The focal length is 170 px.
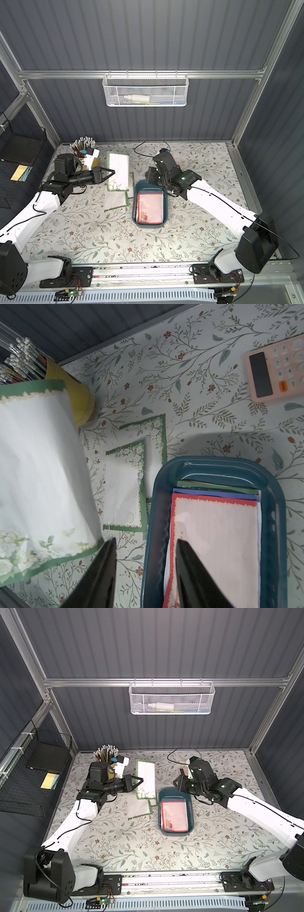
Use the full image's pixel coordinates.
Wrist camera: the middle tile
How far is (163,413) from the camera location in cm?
36.8

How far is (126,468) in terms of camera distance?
1.256 feet

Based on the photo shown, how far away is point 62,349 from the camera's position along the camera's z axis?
1.966 feet

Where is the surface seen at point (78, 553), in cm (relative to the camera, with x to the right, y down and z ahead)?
(-7.0, 8.7, 16.2)

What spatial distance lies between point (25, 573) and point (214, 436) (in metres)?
0.304

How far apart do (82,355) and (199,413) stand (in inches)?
18.46

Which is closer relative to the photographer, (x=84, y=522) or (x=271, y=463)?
(x=84, y=522)

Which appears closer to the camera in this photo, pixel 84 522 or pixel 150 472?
pixel 84 522

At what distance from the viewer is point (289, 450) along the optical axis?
25.2cm

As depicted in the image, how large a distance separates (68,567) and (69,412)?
0.409 meters

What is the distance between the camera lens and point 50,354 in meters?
0.626

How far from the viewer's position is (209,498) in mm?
276

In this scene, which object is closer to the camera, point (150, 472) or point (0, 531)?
point (0, 531)

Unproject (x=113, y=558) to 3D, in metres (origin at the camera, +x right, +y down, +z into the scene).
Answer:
(-0.019, 0.046, 0.082)

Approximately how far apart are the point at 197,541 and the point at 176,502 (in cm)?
6.4

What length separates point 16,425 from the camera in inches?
5.45

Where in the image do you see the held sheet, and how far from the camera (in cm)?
[12,462], 14.4 cm

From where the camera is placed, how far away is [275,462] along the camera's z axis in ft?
0.844
